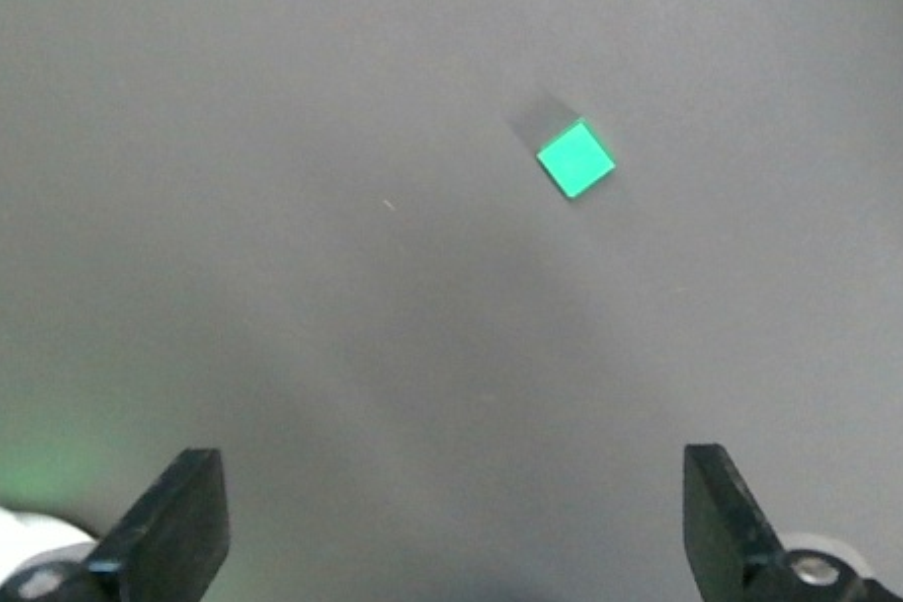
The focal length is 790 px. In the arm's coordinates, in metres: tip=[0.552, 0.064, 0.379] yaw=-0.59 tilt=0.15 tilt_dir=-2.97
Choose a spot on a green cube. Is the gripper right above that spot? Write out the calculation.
Green cube: pixel (573, 157)
Where the gripper would land: (550, 186)
Gap right in the picture ≈ 0.016 m
Gap up in the picture ≈ 0.021 m
Picture right, in the arm's axes = (cos(yaw), sin(yaw)) = (cos(-0.59), sin(-0.59)) = (0.831, -0.556)
Picture up, in the arm's axes = (-sin(yaw), cos(yaw)) = (0.556, 0.831)
Move = gap right × picture right + gap up × picture up = 0.016 × (0.831, -0.556) + 0.021 × (0.556, 0.831) = (0.025, 0.009) m
Target = tip + move = (0.552, 0.064) + (0.025, 0.009) = (0.577, 0.073) m
Length of the move = √(0.025² + 0.009²) = 0.027 m
Lined up (within 0.02 m)? 0.027 ≥ 0.02, so no
